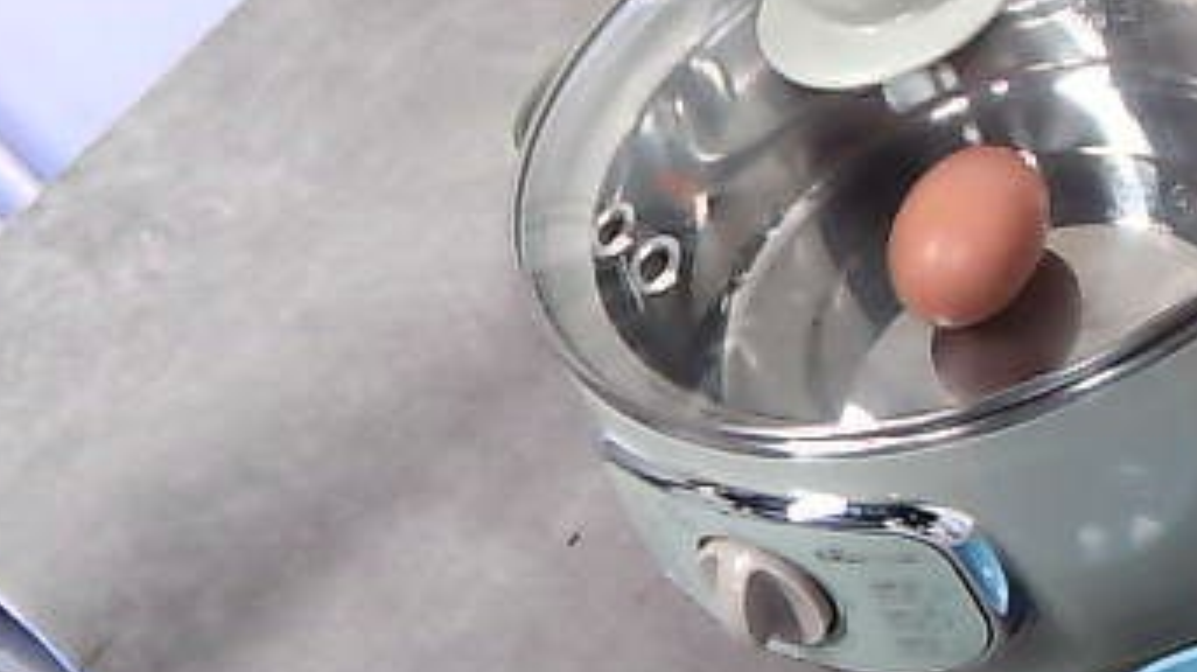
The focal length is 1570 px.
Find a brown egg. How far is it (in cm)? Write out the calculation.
Location: (971, 215)
Edge pixels: (967, 148), (967, 323)
Span in pixels = 323 - 148 = 175 px
True span ≈ 5.0 cm
Depth = focal length × true span / span in pixels = 1570 × 5.0 / 175 = 44.9 cm
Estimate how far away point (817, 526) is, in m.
0.364
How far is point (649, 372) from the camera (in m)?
0.398
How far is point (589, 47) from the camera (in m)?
0.464
